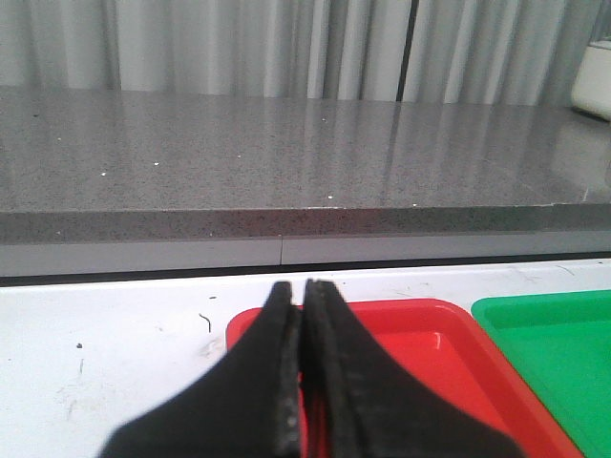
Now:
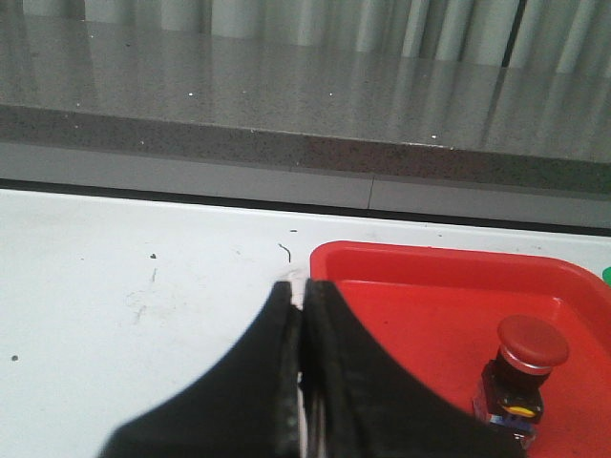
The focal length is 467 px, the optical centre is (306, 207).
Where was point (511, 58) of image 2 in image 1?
[404, 93]
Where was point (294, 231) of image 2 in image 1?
[213, 298]
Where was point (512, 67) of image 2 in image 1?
[406, 100]
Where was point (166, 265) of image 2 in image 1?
[92, 354]
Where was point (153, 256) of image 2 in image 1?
[79, 346]
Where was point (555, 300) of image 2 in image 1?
[436, 334]
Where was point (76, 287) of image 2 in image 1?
[7, 390]
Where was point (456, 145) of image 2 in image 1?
[349, 204]
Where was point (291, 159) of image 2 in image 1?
[204, 232]
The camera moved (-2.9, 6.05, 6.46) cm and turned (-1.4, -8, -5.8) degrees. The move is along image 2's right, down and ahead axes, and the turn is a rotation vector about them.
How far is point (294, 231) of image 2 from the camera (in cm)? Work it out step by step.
Match in image 1: (213, 298)
Lens distortion: small
Without the rotation = (213, 298) rotated by (1.4, 8, 5.8) degrees = (272, 278)
Parallax in y = 278 - 231 = 47 px
Pixels from centre = 278 - 207 = 71 px
Depth = (focal length × move down - pixels from centre × move ahead) / parallax = (467 × 6.05 - 71 × 6.46) / 47 = (2825.35 - 458.66) / 47 = 2366.69 / 47 = 50.4 cm
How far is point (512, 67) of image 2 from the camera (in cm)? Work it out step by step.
Match in image 1: (406, 100)
Lens distortion: small
Without the rotation = (406, 100) rotated by (1.4, 8, 5.8) degrees = (489, 98)
Parallax in y = 98 - 67 = 31 px
Pixels from centre = 98 - 207 = -109 px
Depth = (focal length × move down - pixels from centre × move ahead) / parallax = (467 × 6.05 - (-109) × 6.46) / 31 = (2825.35 - (-704.14)) / 31 = 3529.49 / 31 = 113.9 cm
